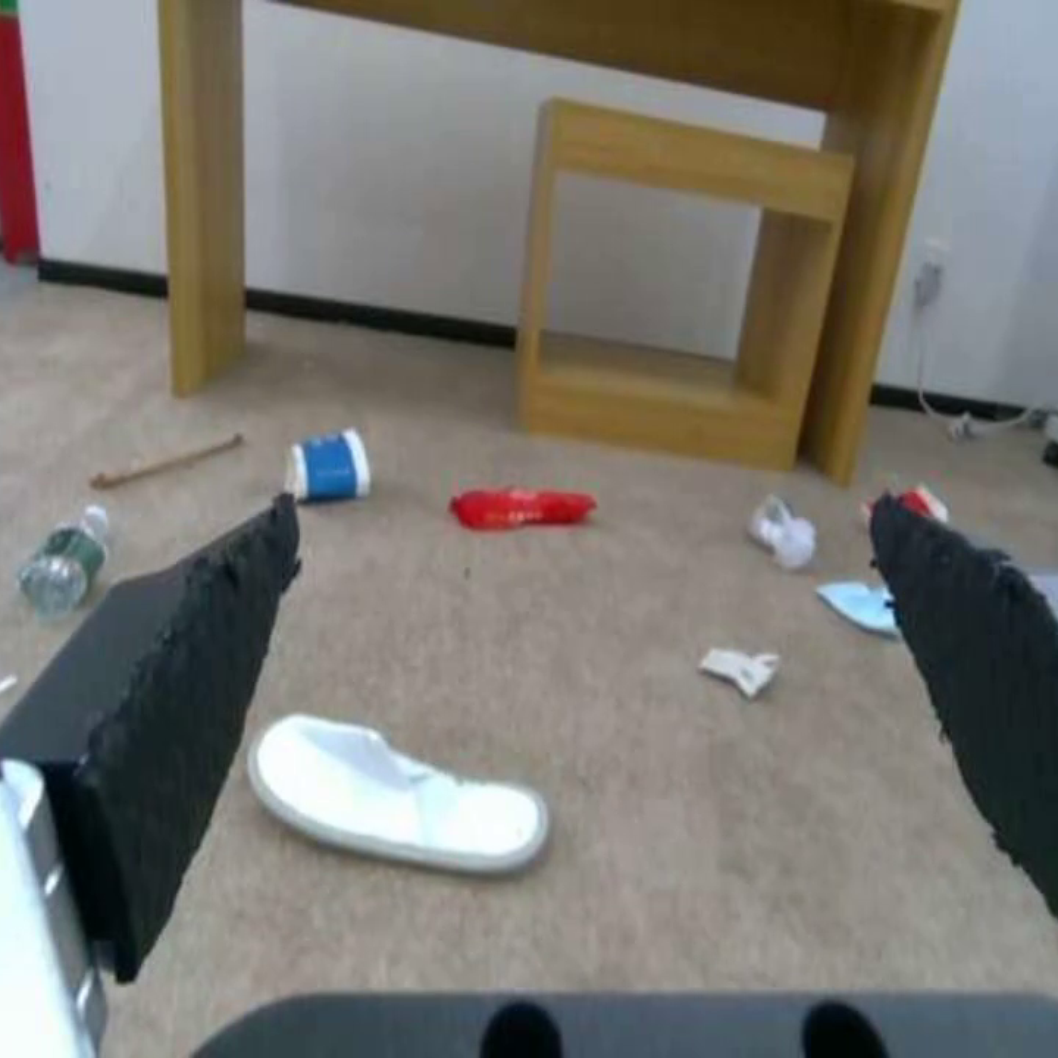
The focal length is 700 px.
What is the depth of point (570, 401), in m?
1.394
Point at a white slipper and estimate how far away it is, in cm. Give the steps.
Position in the image: (331, 776)
Edge pixels: (249, 758), (544, 842)
Span in pixels = √((544 - 249)² + (842 - 758)²) = 307 px
Actual span ≈ 25.5 cm
Distance from the camera = focal length · actual span / span in pixels = 700 · 25.5 / 307 = 58.1 cm
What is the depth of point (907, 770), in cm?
75.0
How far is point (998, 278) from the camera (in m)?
2.003
